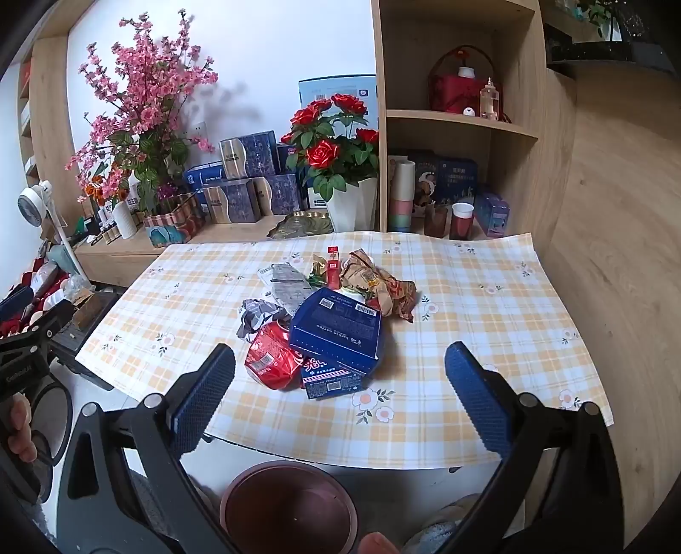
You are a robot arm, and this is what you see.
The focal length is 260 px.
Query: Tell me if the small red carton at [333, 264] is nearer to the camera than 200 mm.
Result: no
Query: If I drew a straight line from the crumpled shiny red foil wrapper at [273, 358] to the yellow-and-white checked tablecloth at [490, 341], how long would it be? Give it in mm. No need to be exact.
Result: 387
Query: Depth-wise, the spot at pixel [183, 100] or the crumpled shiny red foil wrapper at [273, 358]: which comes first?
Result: crumpled shiny red foil wrapper at [273, 358]
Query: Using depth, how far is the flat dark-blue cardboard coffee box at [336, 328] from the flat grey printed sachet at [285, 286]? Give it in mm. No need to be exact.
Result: 191
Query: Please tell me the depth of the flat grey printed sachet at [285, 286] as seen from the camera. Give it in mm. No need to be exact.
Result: 516
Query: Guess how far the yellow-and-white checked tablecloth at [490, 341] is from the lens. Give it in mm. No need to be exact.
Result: 423
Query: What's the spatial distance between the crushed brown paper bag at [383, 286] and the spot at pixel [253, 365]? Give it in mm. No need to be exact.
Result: 249
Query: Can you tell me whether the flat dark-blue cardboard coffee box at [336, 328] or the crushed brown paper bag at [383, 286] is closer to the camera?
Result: flat dark-blue cardboard coffee box
